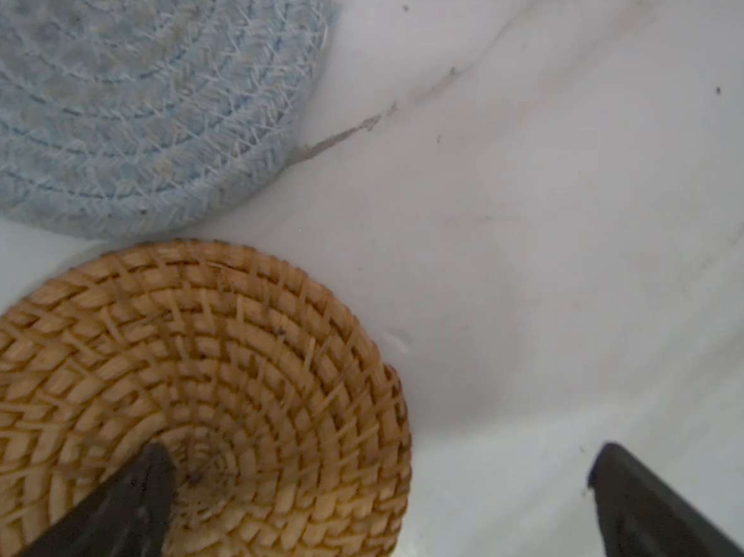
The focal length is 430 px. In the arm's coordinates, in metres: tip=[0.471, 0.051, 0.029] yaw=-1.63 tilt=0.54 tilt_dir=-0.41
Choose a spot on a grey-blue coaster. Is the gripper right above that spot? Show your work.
Grey-blue coaster: at (74, 25)
Spot straight below the gripper: (364, 444)
Error right in the picture ~ -0.066 m
Error up in the picture ~ 0.092 m
Picture right, in the arm's axes = (cos(yaw), sin(yaw)) = (cos(-1.63), sin(-1.63)) = (-0.059, -0.998)
Picture up, in the arm's axes = (-sin(yaw), cos(yaw)) = (0.998, -0.059)
Move = error right * picture right + error up * picture up = -0.066 * (-0.059, -0.998) + 0.092 * (0.998, -0.059) = (0.096, 0.060) m
Goal = tip + move = (0.471, 0.051) + (0.096, 0.060) = (0.567, 0.111) m
Distance to move = sqrt(0.096**2 + 0.060**2) = 0.113 m
Lined up (within 0.02 m)? 0.113 >= 0.02, so no
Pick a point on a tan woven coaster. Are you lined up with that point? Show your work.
Tan woven coaster: at (189, 345)
Spot straight below the gripper: (364, 444)
Error right in the picture ~ -0.042 m
Error up in the picture ~ 0.026 m
Picture right, in the arm's axes = (cos(yaw), sin(yaw)) = (cos(-1.63), sin(-1.63)) = (-0.059, -0.998)
Picture up, in the arm's axes = (-sin(yaw), cos(yaw)) = (0.998, -0.059)
Move = error right * picture right + error up * picture up = -0.042 * (-0.059, -0.998) + 0.026 * (0.998, -0.059) = (0.028, 0.040) m
Goal = tip + move = (0.471, 0.051) + (0.028, 0.040) = (0.499, 0.091) m
Distance to move = sqrt(0.028**2 + 0.040**2) = 0.049 m
Lined up (within 0.02 m)? 0.049 >= 0.02, so no
